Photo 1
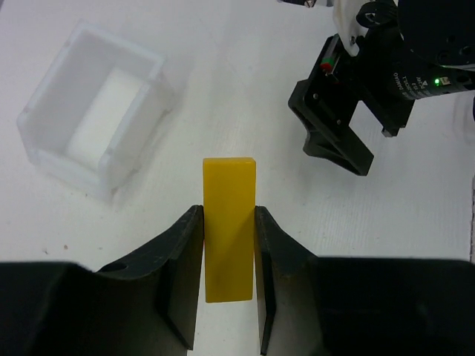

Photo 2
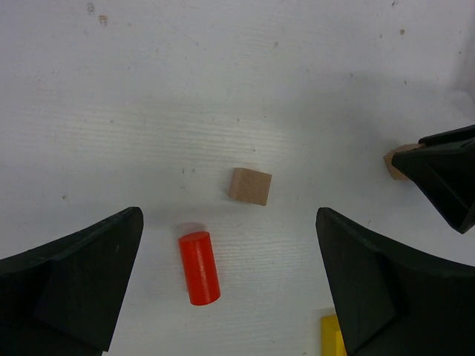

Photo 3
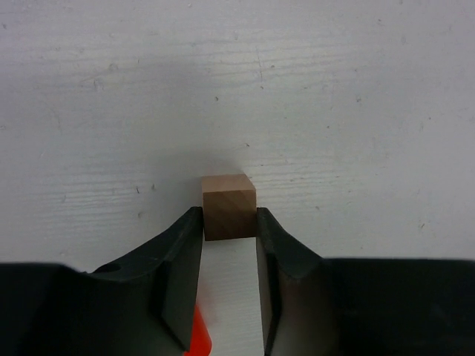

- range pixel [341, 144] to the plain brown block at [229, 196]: 3 in
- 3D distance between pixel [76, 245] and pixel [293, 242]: 5 in
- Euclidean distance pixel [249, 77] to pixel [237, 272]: 4 in
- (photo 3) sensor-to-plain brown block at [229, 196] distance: 5 in
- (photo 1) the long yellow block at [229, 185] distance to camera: 5 in
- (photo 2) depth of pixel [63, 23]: 8 in
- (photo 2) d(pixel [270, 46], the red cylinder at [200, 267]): 7 in
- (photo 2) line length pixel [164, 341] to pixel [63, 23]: 10 in
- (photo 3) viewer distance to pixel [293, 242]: 4 in
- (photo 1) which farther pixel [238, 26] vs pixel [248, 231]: pixel [238, 26]
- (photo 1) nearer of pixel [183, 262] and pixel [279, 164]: pixel [183, 262]
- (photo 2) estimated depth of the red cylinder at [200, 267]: 8 in
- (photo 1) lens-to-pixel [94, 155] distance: 15 in
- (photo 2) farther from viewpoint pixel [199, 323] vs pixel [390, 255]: pixel [199, 323]
